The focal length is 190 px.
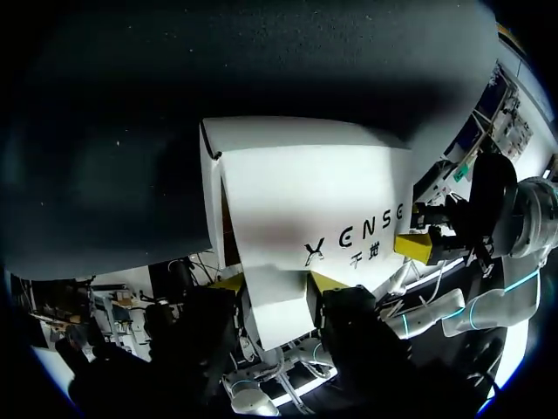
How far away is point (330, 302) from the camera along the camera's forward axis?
74mm

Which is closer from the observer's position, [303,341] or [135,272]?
[303,341]

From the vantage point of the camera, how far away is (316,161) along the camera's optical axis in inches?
3.69

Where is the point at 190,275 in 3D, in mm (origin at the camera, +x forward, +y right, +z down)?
(1203, -680, 530)

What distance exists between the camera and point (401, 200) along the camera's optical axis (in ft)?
0.506

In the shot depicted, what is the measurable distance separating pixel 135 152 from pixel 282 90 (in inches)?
3.83

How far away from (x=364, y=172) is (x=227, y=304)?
0.371 feet

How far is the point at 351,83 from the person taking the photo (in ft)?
0.358

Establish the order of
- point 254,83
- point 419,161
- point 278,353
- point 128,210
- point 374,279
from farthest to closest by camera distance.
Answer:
point 278,353, point 419,161, point 374,279, point 128,210, point 254,83

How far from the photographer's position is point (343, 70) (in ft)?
0.318

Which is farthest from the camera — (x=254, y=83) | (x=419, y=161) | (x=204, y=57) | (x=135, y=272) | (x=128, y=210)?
(x=135, y=272)

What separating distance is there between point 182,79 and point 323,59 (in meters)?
0.083

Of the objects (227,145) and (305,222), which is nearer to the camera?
(227,145)

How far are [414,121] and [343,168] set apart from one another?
19.8 cm

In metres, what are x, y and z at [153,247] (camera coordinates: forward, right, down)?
(0.165, -0.141, 0.047)

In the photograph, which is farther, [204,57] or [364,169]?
[364,169]

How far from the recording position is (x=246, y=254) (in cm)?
8.9

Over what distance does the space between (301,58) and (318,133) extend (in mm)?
50

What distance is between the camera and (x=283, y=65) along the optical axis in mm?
83

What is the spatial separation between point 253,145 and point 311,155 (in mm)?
30

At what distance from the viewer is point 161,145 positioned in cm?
9.0

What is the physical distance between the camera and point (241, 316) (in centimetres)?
8.2

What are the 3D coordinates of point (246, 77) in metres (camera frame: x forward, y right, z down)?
(0.081, -0.019, -0.069)
